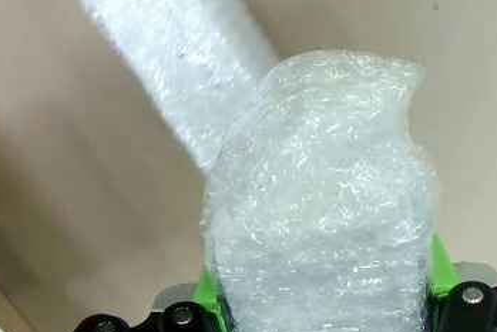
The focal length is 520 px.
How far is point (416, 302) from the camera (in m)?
0.114
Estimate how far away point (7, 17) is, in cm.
31.7
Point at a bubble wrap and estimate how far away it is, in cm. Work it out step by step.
Position in the image: (322, 195)
Edges: (202, 226), (430, 240)
Apparent size = sqrt((430 - 202)^2 + (240 - 226)^2) = 228 px
Real size: about 5.0 cm
Depth = focal length * real size / apparent size = 520 * 5.0 / 228 = 11.4 cm
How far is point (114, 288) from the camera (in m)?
0.380
